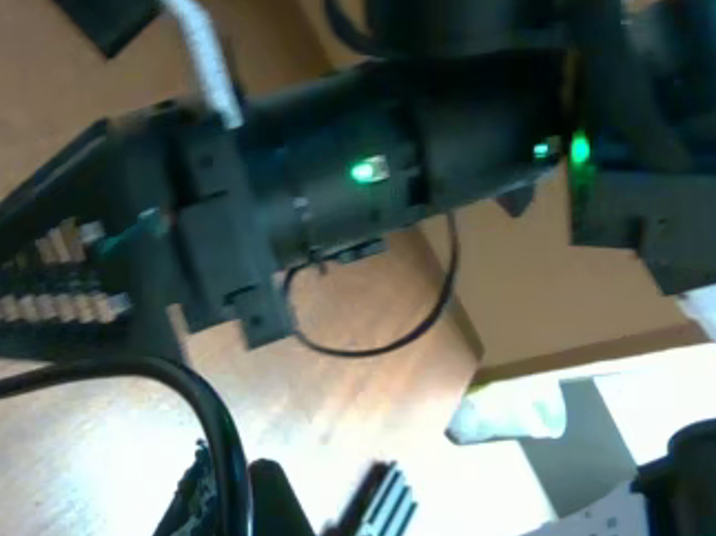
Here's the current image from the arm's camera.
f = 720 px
measured depth of the point at [471, 326]	1.094m.
distant one of the point at [453, 14], the point at [366, 481]	The point at [366, 481].
the point at [530, 466] camera depth	3.017m.
spatial distance the point at [366, 481] to the point at [530, 466]	2.400m.
measured depth of the point at [413, 58]	0.212m.
Distance (the point at [360, 134], the point at [413, 58])	0.027m.
